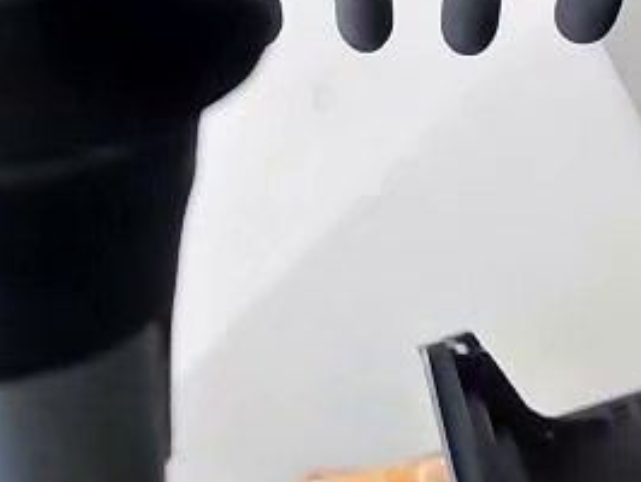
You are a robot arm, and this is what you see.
- farther from camera: pixel (x=244, y=220) than pixel (x=639, y=343)? Format: JSON
- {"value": true}
- What's the camera's distance to pixel (x=179, y=338) (centimetres)? Format: JSON
- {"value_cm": 69.6}
- What's the depth of pixel (x=316, y=333) in this frame (centimetres)? Format: JSON
- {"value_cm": 65.9}
- At what distance from the camera does pixel (x=316, y=381) appear (centimetres)? Format: JSON
- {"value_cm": 64.4}
- Any idea how far pixel (x=533, y=357) is from pixel (x=639, y=343) (centimetres)? Format: JSON
- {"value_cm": 8.6}
- What distance is pixel (x=533, y=357) from the camera at (centimetres)? Format: JSON
- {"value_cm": 60.1}
